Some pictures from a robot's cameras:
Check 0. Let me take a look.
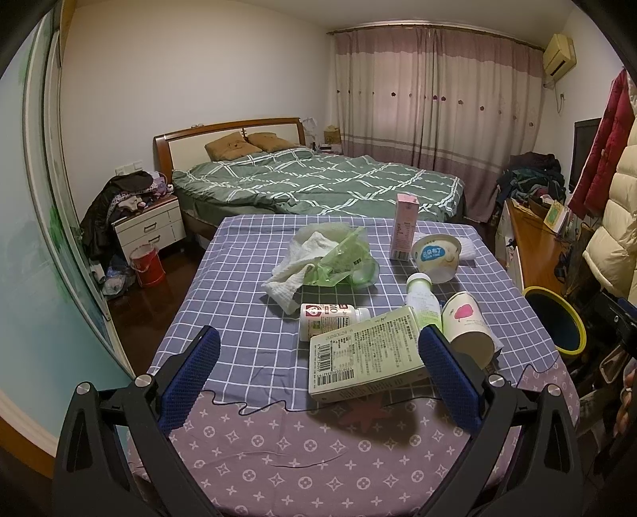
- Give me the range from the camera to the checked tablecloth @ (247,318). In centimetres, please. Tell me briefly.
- It's about 34.2 centimeters away.
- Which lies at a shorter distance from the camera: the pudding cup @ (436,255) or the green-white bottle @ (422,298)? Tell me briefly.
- The green-white bottle is in front.
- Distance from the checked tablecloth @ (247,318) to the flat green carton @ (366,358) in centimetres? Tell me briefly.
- It's about 19.4 centimeters.
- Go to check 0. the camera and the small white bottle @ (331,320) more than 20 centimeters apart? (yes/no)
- yes
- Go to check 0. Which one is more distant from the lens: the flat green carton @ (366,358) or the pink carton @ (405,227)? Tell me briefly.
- The pink carton is deeper.
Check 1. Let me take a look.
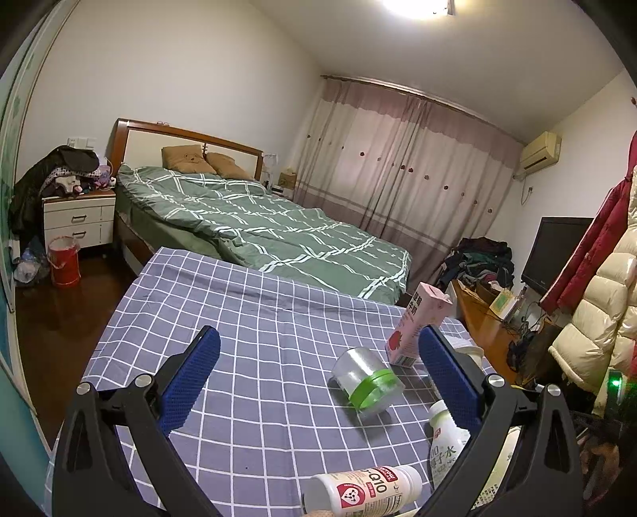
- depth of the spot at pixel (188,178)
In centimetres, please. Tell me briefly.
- It's about 161.4 centimeters away.
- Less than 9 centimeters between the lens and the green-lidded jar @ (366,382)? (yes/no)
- no
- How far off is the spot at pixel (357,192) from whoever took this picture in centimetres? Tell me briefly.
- I'd estimate 304.9 centimeters.
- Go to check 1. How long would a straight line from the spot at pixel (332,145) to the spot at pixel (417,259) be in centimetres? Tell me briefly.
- I get 188.9 centimeters.
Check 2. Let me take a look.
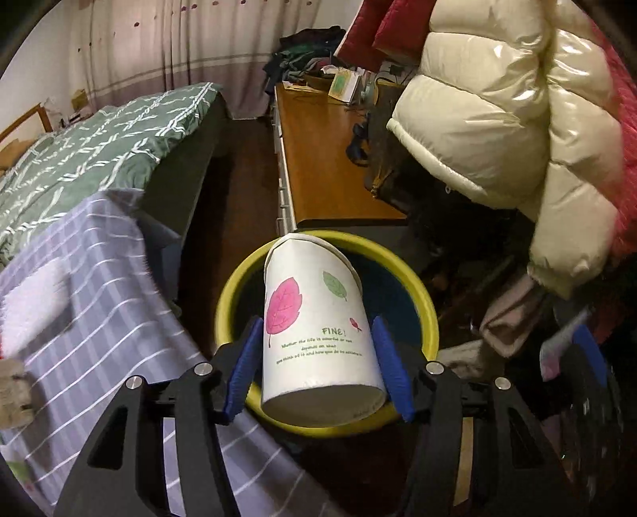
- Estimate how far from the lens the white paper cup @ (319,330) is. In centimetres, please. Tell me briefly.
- Looks like 9.2 centimeters.
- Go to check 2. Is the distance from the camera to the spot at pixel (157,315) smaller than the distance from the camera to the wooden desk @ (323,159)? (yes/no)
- yes
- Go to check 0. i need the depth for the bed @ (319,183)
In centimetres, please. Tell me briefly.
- Maybe 154.7 centimeters.
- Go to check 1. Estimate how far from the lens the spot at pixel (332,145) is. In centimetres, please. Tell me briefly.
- About 307.6 centimeters.
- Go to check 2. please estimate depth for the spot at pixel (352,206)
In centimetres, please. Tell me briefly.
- I'd say 55.4 centimeters.
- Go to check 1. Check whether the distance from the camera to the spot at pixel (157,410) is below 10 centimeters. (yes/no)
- yes
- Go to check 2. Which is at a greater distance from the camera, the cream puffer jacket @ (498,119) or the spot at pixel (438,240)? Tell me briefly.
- The spot at pixel (438,240) is more distant.
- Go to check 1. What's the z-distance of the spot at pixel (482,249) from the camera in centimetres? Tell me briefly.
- Approximately 214.0 centimeters.
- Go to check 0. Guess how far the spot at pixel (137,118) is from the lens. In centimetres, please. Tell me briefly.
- Depth: 139.9 centimeters.
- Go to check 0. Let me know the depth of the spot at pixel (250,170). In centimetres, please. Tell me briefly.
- Maybe 189.1 centimeters.
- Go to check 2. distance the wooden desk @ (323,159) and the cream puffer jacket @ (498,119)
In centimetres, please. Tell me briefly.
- Roughly 56.8 centimeters.
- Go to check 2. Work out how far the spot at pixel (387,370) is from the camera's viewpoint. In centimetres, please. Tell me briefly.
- I'd estimate 8.5 centimeters.
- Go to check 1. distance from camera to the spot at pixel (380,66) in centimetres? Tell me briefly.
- Estimated at 220.3 centimeters.
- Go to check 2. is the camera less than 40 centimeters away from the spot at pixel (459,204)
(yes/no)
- yes
